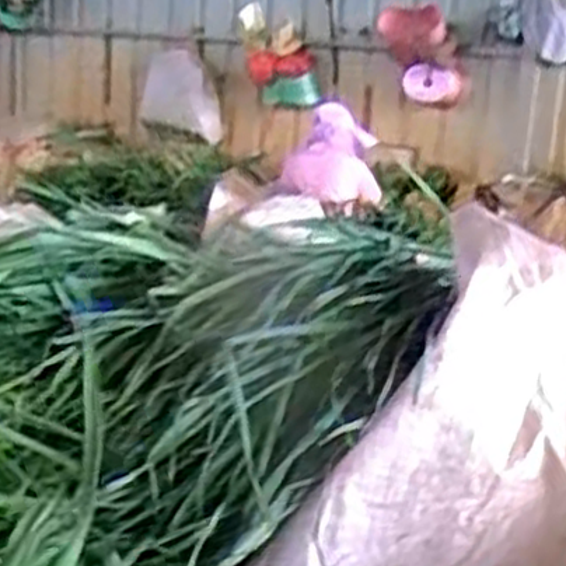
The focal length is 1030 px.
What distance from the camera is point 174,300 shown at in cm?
120.4

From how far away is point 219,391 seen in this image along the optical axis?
105.8cm

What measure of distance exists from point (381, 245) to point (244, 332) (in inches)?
12.58

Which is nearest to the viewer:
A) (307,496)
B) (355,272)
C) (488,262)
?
(307,496)

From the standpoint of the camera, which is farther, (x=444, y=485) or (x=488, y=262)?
(x=488, y=262)

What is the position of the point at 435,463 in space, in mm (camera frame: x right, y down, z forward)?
(148, 175, 984)

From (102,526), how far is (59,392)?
0.177 meters

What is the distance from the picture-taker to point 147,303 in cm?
121.3

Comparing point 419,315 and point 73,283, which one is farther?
point 73,283

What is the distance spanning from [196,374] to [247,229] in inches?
12.36

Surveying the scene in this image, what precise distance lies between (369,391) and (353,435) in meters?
0.076

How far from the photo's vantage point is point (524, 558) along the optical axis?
967 millimetres

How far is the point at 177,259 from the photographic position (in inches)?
49.83

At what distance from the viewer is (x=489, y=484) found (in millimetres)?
981

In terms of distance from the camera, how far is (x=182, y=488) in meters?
1.056

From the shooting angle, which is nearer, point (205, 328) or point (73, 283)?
point (205, 328)

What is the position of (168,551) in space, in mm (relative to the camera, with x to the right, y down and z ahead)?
(-110, 255, 974)

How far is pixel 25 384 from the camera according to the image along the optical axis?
1119 millimetres

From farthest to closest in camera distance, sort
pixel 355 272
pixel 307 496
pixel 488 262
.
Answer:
pixel 355 272 → pixel 488 262 → pixel 307 496

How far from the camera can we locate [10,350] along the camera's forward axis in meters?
1.189

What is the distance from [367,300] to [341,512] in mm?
271

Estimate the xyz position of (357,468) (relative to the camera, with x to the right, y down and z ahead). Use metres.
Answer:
(0.071, 0.178, 0.978)

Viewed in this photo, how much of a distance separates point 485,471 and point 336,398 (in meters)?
0.173
